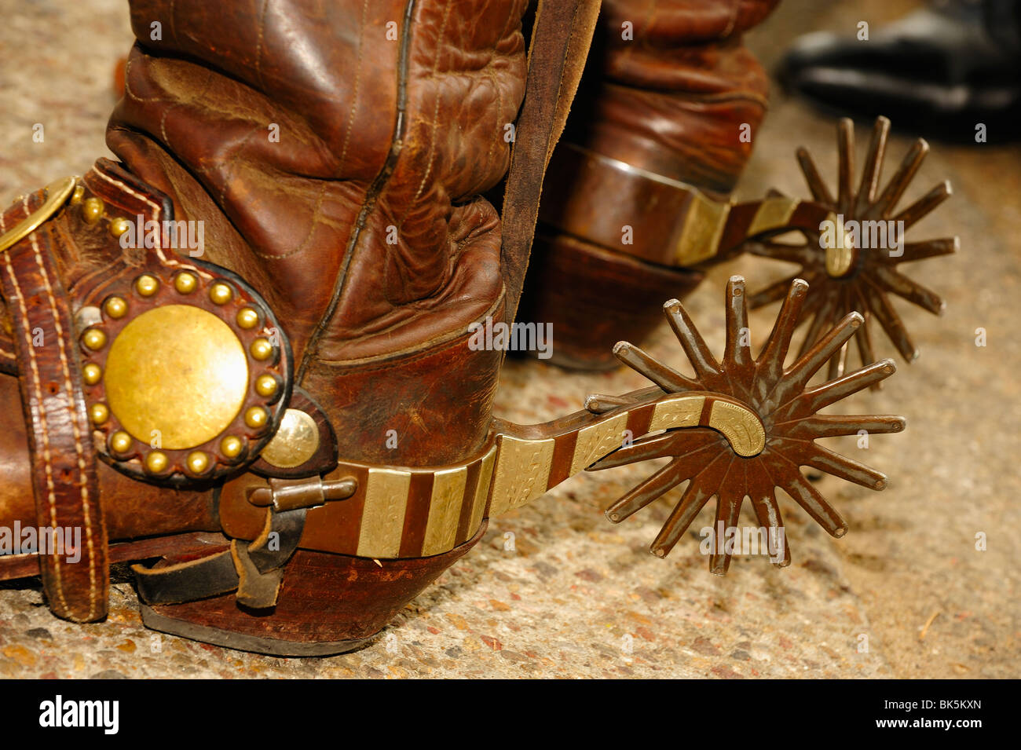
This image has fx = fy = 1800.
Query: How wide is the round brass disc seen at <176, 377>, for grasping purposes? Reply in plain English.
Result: Width-wise, the round brass disc seen at <176, 377> comes in at 37 millimeters.
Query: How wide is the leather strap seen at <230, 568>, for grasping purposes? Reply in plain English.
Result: Width-wise, the leather strap seen at <230, 568> comes in at 16 millimeters.
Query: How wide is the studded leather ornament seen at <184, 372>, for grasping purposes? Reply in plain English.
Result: Width-wise, the studded leather ornament seen at <184, 372> comes in at 55 millimeters.
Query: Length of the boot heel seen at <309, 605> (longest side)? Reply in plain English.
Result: End to end, the boot heel seen at <309, 605> spans about 98 millimeters.
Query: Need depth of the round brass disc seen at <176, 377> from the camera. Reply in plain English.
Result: The round brass disc seen at <176, 377> appears at a camera distance of 455 millimeters.
